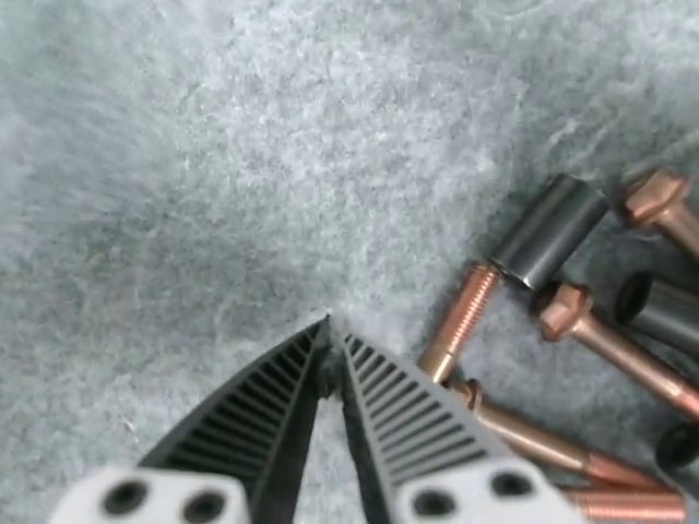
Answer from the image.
Operator: How far should the jaws open to grab the sleeve?
Robot: 1.7 cm
Operator: Along whichever side is longest, how long is the sleeve?
Robot: 3.4 cm
Operator: how far the bolt at [459, 321] from the sleeve at [551, 229]
Robot: 3.7 cm
